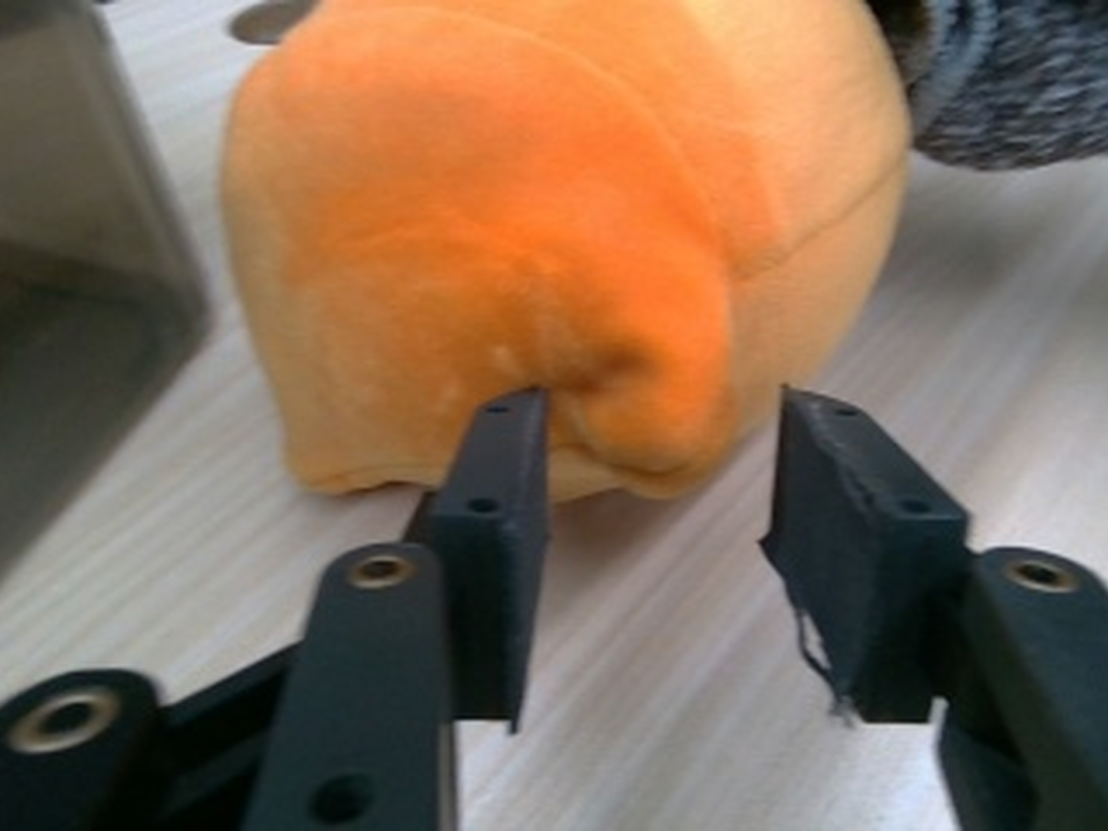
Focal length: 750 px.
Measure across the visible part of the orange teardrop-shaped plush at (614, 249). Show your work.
Real size ≈ 12.0 cm
Edges: (233, 249), (884, 249)
Size in pixels = 884 - 233 = 651 px
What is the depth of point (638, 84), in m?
0.114
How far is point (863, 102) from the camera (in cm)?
13.2
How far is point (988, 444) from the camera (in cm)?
18.0
